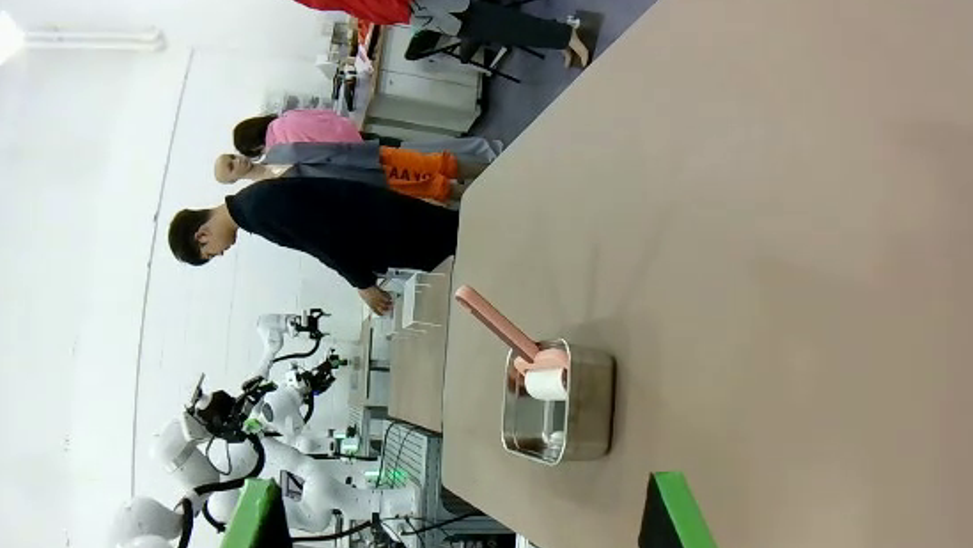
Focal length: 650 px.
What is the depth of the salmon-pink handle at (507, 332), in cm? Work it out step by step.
Actual size ≈ 10.5 cm
Edges: (459, 290), (534, 355)
Size in pixels = sqrt((534 - 459)^2 + (355 - 290)^2) = 99 px
Depth = focal length * actual size / size in pixels = 650 * 10.5 / 99 = 68.9 cm
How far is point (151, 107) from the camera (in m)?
4.739
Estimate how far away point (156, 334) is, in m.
4.584
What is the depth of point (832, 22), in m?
0.364
